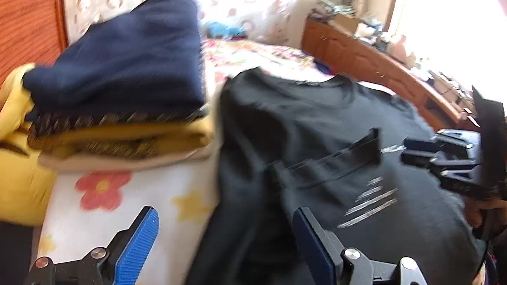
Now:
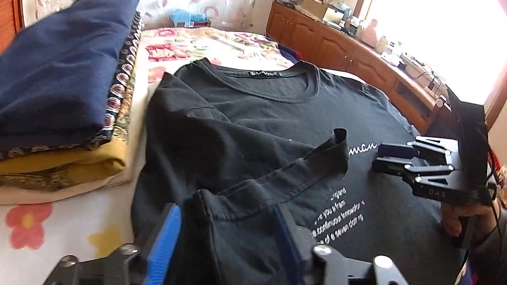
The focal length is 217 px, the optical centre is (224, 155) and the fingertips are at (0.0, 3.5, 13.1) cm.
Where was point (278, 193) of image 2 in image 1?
[329, 172]
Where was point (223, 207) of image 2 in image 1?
[290, 178]
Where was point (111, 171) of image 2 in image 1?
[196, 146]
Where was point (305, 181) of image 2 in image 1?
[350, 166]
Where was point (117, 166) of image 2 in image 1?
[202, 142]
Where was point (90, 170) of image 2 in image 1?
[176, 143]
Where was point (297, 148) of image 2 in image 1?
[342, 141]
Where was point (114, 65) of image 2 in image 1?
[198, 61]
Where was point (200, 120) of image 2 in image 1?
[268, 113]
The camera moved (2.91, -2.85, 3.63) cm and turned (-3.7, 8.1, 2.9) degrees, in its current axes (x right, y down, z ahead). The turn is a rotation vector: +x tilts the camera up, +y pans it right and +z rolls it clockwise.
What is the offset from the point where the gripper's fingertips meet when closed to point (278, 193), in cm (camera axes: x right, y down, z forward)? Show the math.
Same point in image 1: (329, 172)
Lens distortion: small
With the camera's turn undone = (329, 172) rotated by (3.7, -8.1, -2.9) degrees = (293, 153)
Shift in y = 153 - 193 = -40 px
Pixels from centre = 153 - 155 = -2 px
Depth = (focal length * move down - pixels from centre * move ahead) / shift = (217 * (-2.85) - (-2) * 3.63) / (-40) = (-618.45 - (-7.26)) / (-40) = -611.19 / (-40) = 15.3 cm
Right of the camera: about 3.9 cm
Down from the camera: about 2.8 cm
From the fingertips = (right, down, depth) - fingertips = (3.9, 2.8, 15.3) - (0.0, 3.5, 13.1) = (3.9, -0.7, 2.2) cm
Would the fingertips close on that exact spot? no
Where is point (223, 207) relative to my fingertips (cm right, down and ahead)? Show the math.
Same point in image 1: (290, 178)
Lens distortion: small
With the camera's turn undone = (290, 178) rotated by (3.7, -8.1, -2.9) degrees = (258, 161)
Shift in y = 161 - 207 = -46 px
Pixels from centre = 161 - 155 = 6 px
Depth = (focal length * move down - pixels from centre * move ahead) / shift = (217 * (-2.85) - 6 * 3.63) / (-46) = (-618.45 - 21.78) / (-46) = -640.23 / (-46) = 13.9 cm
Right of the camera = (x - centre x) * depth / focal length = (223 - 224) * 13.9 / 217 = -0.1 cm
Down from the camera = (y - centre y) * depth / focal length = (207 - 155) * 13.9 / 217 = 3.3 cm
From the fingertips = (right, down, depth) - fingertips = (-0.1, 3.3, 13.9) - (0.0, 3.5, 13.1) = (-0.1, -0.2, 0.8) cm
Would the fingertips close on that exact spot? maybe
